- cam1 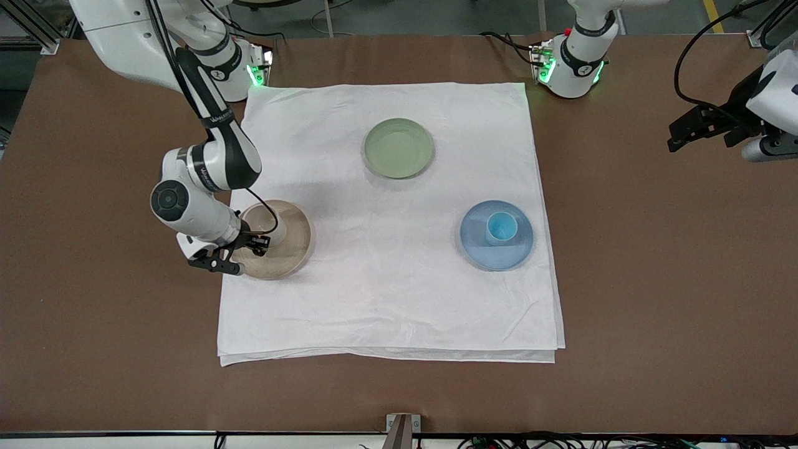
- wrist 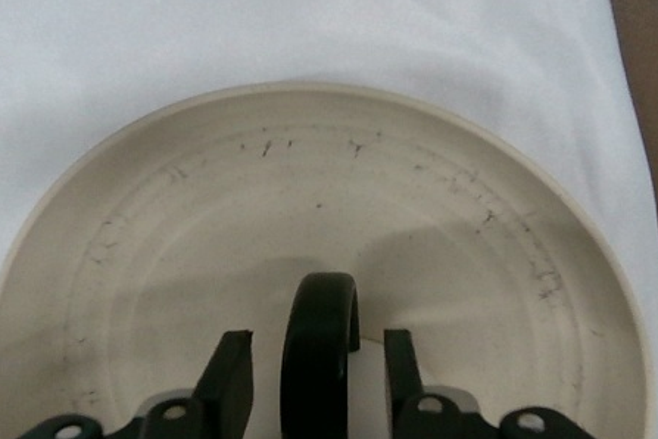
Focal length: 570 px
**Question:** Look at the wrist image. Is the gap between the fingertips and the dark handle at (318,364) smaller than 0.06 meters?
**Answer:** Yep

